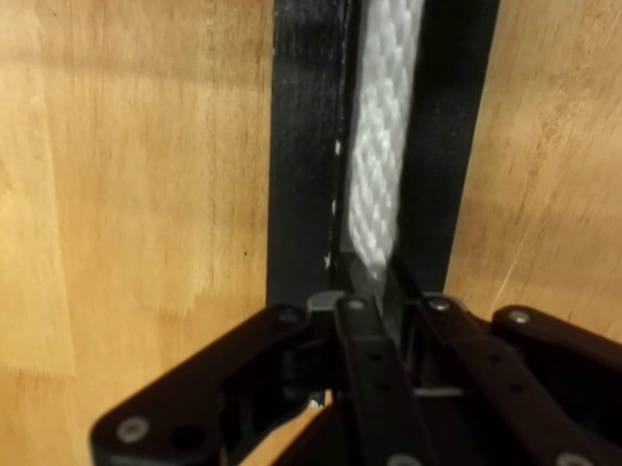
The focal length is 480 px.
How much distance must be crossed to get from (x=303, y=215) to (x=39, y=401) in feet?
0.818

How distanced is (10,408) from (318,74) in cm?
30.7

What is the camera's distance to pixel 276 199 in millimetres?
172

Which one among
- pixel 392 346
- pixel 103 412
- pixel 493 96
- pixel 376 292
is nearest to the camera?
pixel 392 346

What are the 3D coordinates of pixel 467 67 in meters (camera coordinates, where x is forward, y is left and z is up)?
(0.151, -0.049, 0.052)

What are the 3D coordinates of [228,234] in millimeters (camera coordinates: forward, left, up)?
(243, 43, -1)

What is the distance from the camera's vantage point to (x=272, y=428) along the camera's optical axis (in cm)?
11.5

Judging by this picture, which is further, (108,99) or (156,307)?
(156,307)

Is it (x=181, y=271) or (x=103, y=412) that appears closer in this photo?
(x=181, y=271)

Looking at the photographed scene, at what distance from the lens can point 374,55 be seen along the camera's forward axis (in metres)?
0.147

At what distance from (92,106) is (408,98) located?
155 mm

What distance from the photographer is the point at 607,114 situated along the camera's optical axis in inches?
8.13

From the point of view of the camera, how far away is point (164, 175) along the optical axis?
0.234 m

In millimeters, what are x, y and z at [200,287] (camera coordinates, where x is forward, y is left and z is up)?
(257, 61, -30)

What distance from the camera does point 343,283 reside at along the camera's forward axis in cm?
15.9

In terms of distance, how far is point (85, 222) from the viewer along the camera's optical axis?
0.249 meters

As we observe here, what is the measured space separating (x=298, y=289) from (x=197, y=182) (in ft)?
0.279

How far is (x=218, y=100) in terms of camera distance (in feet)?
0.713

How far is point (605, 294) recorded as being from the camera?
238 millimetres

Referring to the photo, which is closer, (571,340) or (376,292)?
(571,340)

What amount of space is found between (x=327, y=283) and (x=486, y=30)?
0.100 metres

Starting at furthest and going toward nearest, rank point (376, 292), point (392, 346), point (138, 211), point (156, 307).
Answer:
point (156, 307) > point (138, 211) > point (376, 292) > point (392, 346)

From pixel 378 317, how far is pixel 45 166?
0.200 meters
